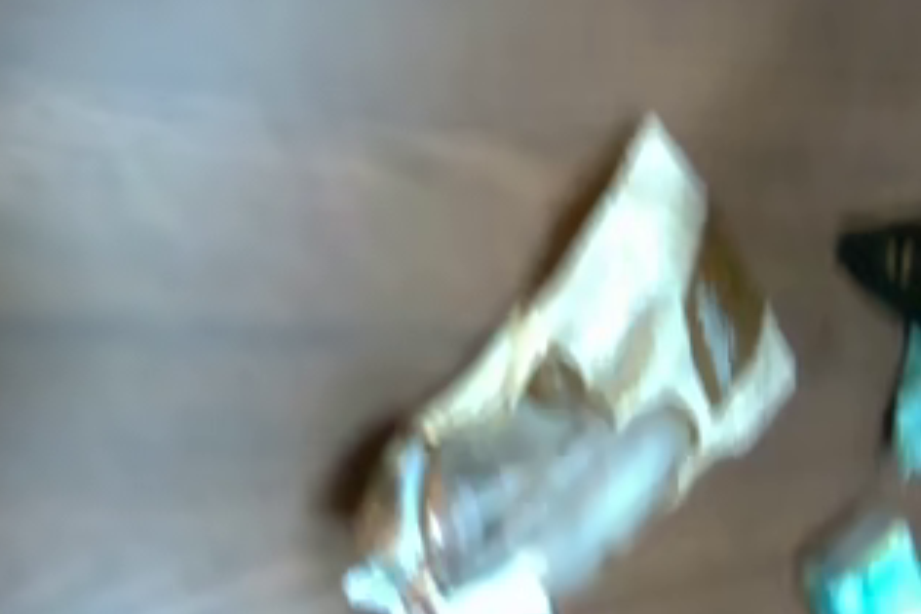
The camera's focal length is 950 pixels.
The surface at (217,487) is 0.000m above the table.
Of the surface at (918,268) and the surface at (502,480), the surface at (502,480) is lower.
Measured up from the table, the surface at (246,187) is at 0.000m.
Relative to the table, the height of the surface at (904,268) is 0.124m.
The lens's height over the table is 0.332m.
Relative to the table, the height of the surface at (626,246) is 0.025m.
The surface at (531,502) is 0.036m above the table.
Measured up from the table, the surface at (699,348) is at 0.034m.
